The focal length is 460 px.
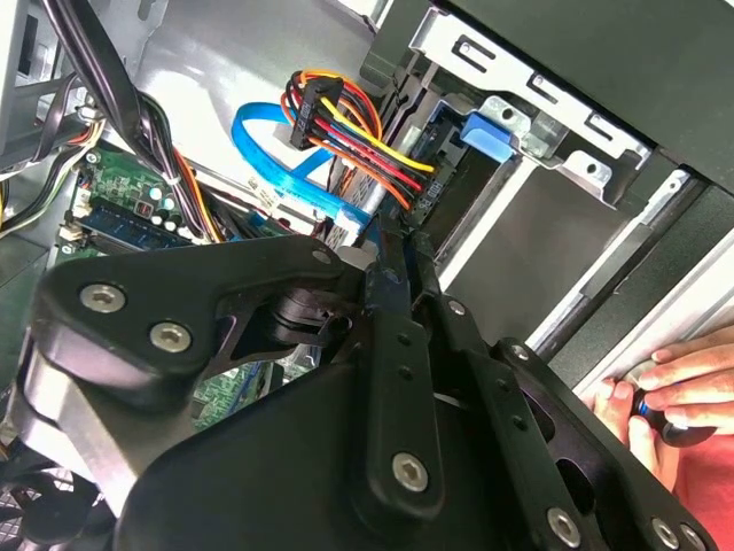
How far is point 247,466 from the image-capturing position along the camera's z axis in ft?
0.209

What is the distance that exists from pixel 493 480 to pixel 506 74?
10.7 cm

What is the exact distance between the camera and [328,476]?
6.7 centimetres

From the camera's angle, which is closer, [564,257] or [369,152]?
[369,152]

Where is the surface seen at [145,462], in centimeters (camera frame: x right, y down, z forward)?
(-3.1, 2.7, 6.4)

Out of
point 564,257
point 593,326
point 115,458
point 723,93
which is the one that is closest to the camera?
point 115,458

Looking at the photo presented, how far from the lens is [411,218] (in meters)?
0.160

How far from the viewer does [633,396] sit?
39.5cm

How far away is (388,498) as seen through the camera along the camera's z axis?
0.199 feet

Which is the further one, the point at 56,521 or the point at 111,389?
the point at 56,521

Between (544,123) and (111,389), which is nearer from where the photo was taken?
(111,389)

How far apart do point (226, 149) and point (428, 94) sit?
0.594 feet

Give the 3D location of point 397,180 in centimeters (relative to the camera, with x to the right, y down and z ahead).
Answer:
(1.1, -3.1, 15.5)

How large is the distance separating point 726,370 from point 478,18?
37.1 cm

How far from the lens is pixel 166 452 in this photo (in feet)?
0.205

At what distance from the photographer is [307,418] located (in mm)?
76

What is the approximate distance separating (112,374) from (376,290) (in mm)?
64

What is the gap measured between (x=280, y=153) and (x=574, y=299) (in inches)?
8.44

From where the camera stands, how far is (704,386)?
0.351 metres

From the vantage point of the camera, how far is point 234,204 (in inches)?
10.32

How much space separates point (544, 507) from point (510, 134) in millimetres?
115

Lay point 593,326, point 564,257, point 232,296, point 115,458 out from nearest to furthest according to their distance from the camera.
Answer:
point 115,458 → point 232,296 → point 593,326 → point 564,257

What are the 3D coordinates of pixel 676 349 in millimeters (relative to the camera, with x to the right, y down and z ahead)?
(271, 67, 392)
